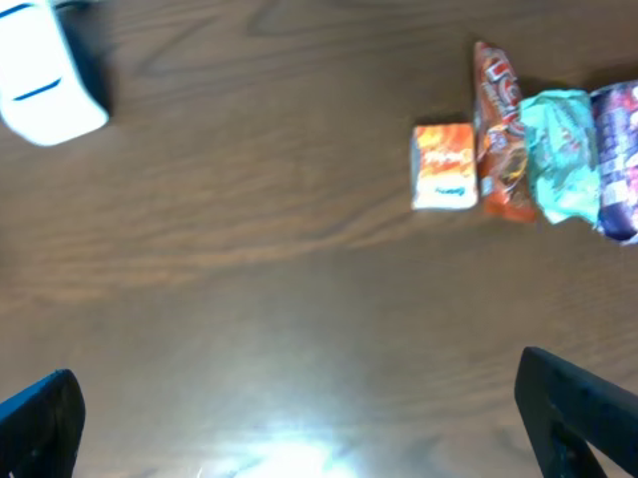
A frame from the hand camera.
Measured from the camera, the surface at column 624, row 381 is 0.382m away.
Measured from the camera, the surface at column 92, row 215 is 0.458m away.
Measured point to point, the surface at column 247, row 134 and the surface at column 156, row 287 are 0.187m apart.
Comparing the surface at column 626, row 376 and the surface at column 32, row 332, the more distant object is the surface at column 32, row 332.
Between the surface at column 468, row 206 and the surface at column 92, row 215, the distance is 0.392m.
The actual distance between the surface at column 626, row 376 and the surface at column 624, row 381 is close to 0.005m.
